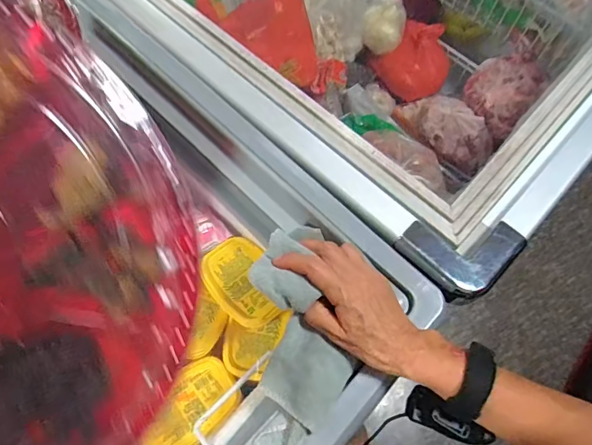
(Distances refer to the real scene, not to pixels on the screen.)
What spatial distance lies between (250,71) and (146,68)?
5.66 inches

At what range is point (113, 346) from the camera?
21.4 centimetres

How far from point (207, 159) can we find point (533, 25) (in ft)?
2.634

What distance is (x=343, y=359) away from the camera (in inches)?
16.31

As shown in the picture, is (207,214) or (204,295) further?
(207,214)

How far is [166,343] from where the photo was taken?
0.223m

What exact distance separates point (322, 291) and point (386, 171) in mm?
242

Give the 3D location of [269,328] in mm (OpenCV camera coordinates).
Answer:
(-35, 136, 568)

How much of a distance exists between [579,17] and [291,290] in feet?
2.758

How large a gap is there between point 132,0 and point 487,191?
577mm

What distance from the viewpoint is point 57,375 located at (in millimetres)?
205

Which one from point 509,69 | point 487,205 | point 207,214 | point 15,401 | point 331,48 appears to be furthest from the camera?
point 331,48

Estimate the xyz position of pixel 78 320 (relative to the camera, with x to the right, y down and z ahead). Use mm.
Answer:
(-103, 46, 208)

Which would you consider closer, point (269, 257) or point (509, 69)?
point (269, 257)

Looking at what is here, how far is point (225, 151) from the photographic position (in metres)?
0.516

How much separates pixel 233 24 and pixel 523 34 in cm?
62.8

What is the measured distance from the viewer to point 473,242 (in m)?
0.534

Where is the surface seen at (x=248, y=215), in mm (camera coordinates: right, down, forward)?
(-59, -9, 541)

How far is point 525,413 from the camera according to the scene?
0.355 m

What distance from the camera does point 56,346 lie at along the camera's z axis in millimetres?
205

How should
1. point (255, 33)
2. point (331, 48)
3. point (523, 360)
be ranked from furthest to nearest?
1. point (523, 360)
2. point (331, 48)
3. point (255, 33)

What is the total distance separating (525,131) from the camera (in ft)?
1.987

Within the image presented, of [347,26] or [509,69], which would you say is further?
[347,26]
